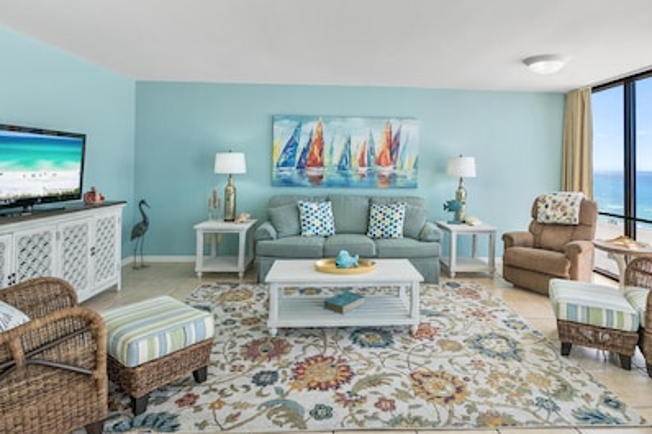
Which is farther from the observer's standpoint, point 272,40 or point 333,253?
point 333,253

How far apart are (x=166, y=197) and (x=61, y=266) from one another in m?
2.20

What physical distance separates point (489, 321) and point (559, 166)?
336cm

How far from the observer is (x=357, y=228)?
17.1 ft

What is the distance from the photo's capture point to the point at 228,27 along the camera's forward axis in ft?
10.6

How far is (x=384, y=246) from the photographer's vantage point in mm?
4576

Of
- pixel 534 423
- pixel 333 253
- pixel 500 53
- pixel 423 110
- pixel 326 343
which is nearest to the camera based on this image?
pixel 534 423

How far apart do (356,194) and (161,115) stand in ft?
9.28

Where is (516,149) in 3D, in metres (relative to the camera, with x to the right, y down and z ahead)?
(2.80, -0.98, 5.47)

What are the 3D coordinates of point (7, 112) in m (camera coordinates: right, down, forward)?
(-2.62, -0.89, 3.52)

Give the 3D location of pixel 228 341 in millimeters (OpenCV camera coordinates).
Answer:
(-701, 921, 3077)

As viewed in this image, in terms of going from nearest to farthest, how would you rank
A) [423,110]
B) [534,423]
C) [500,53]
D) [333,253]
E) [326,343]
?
[534,423], [326,343], [500,53], [333,253], [423,110]

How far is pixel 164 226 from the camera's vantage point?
5.66m

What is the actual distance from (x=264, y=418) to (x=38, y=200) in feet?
9.16

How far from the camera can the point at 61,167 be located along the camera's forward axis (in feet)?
12.5

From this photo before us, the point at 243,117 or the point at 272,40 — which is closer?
the point at 272,40

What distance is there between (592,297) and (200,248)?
3.98m

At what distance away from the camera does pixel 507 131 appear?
5.45 m

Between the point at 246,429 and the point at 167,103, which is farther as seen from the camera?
the point at 167,103

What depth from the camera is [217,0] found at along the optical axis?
2.71 m

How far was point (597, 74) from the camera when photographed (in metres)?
4.23

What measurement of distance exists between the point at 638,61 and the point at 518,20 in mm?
1911

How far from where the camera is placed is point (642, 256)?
3054 millimetres
